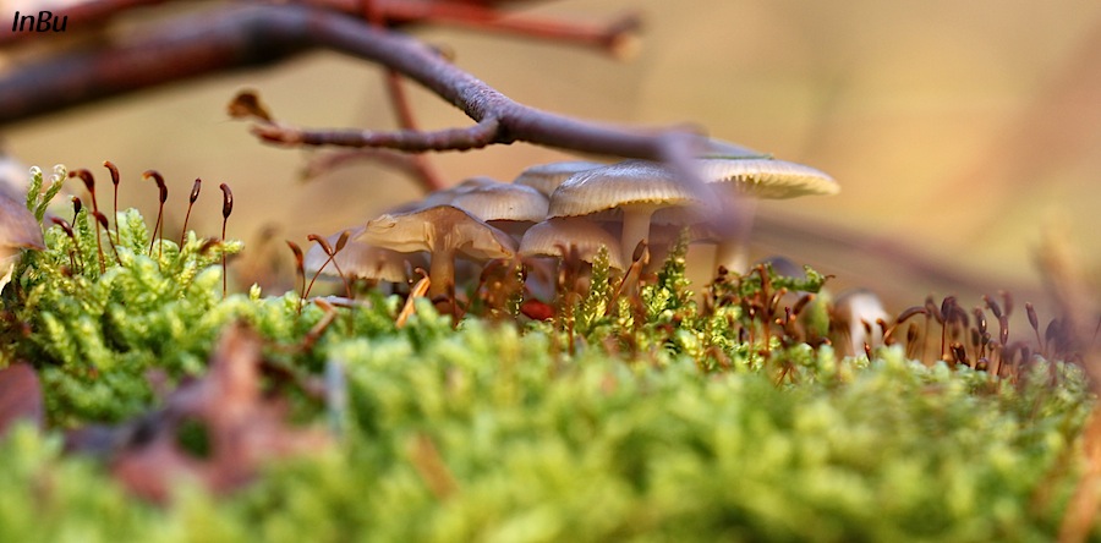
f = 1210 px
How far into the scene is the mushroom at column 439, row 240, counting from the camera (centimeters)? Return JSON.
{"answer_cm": 15.0}

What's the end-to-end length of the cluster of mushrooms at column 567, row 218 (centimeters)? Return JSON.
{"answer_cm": 6.6}

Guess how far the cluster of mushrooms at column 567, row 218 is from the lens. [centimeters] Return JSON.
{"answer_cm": 14.6}

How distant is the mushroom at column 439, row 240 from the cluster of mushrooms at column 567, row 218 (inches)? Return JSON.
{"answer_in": 0.6}

